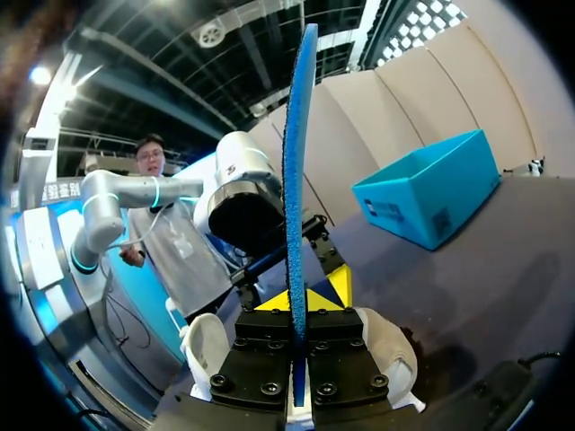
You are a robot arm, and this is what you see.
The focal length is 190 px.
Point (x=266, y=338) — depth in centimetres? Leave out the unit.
7.2

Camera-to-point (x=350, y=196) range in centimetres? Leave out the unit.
176.9

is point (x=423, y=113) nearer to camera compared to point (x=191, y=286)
no

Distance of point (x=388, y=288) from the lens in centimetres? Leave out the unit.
27.7

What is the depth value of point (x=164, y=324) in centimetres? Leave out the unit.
159.4

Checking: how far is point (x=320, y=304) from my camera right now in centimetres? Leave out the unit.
9.5

